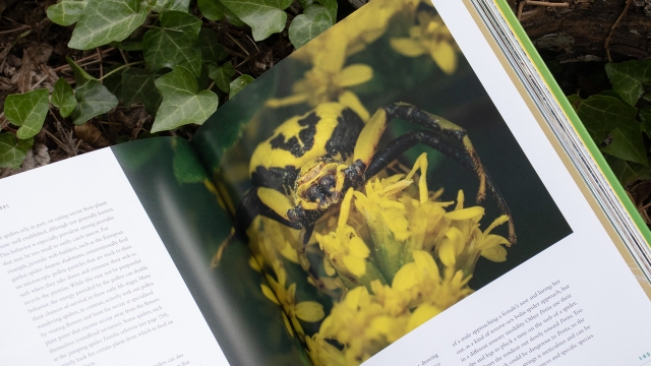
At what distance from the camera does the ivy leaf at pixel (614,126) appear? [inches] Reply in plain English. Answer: Close to 19.2 inches.
